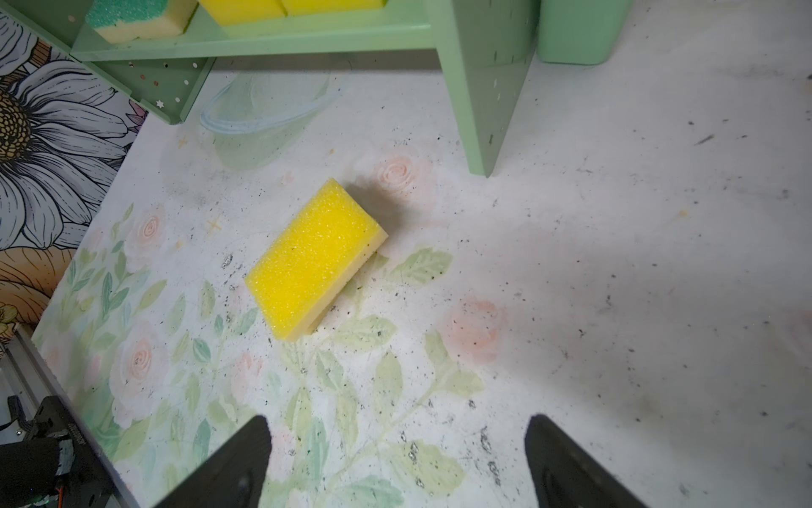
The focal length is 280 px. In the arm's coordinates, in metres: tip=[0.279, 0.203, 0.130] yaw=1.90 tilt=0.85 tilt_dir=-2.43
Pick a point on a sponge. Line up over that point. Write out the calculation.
Sponge: pixel (331, 238)
Where the gripper would land: (462, 394)
Error right in the picture ≈ -0.087 m
Error up in the picture ≈ 0.109 m
Picture right, in the arm's axes = (cos(yaw), sin(yaw)) = (cos(1.90), sin(1.90)) = (-0.323, 0.946)
Picture up, in the arm's axes = (-sin(yaw), cos(yaw)) = (-0.946, -0.323)
Move = error right × picture right + error up × picture up = -0.087 × (-0.323, 0.946) + 0.109 × (-0.946, -0.323) = (-0.075, -0.118) m
Target = tip + move = (0.279, 0.203) + (-0.075, -0.118) = (0.204, 0.085) m
Distance to move = √((-0.075)² + (-0.118)²) = 0.140 m
Already lined up (within 0.02 m)? 0.140 ≥ 0.02, so no
